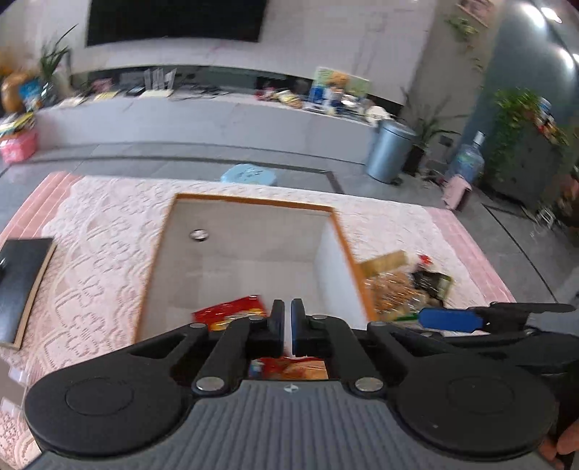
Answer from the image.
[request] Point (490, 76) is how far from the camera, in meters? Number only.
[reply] 1.541
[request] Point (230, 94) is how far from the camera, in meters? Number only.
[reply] 1.526
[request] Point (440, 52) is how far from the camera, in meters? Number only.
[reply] 1.458
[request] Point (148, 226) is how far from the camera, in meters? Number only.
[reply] 0.409
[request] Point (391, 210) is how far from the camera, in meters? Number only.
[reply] 0.617
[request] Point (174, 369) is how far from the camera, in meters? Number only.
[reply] 0.065
